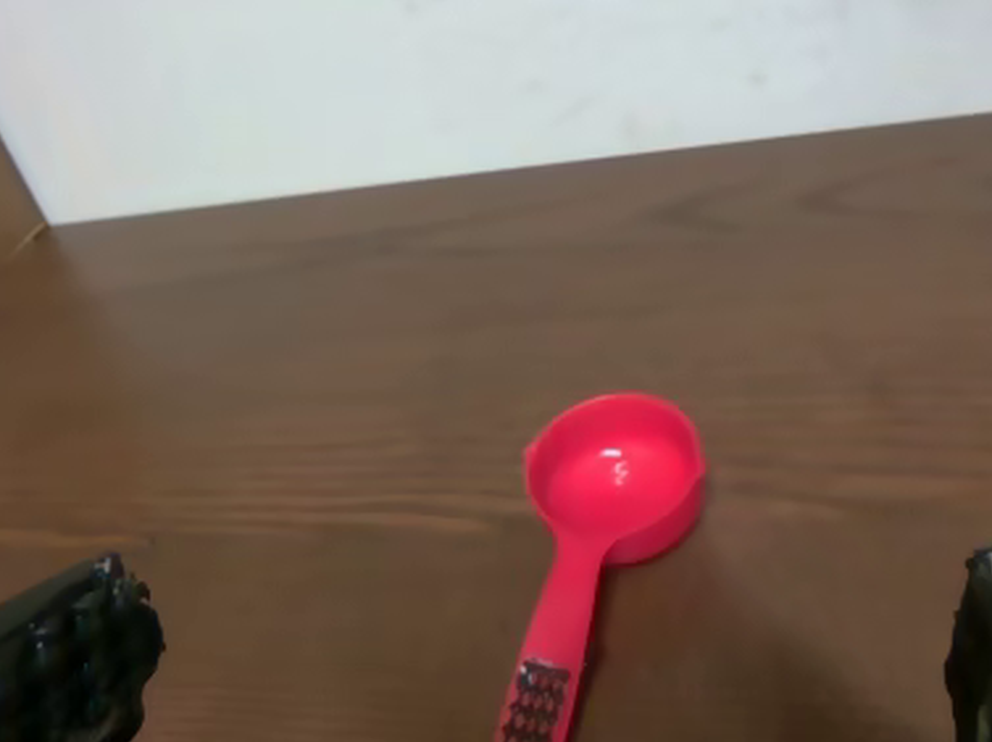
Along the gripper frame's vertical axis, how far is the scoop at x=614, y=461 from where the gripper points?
down 4.9 in
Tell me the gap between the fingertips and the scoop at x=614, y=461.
9.4 in
